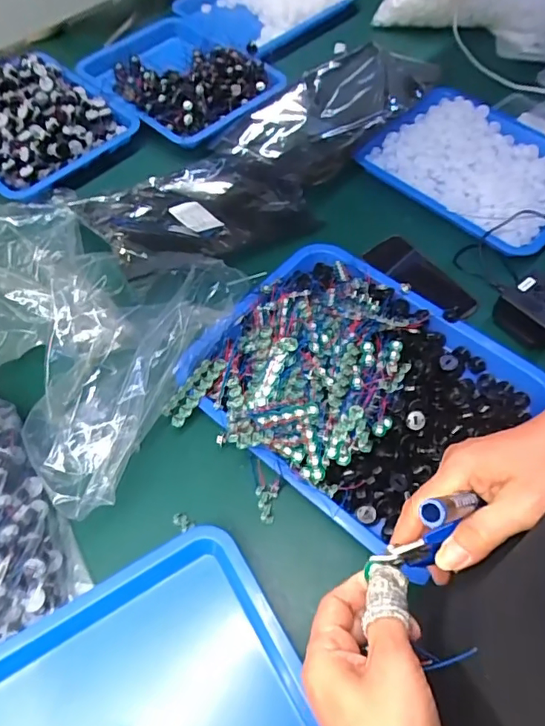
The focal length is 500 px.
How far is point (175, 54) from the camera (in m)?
0.852
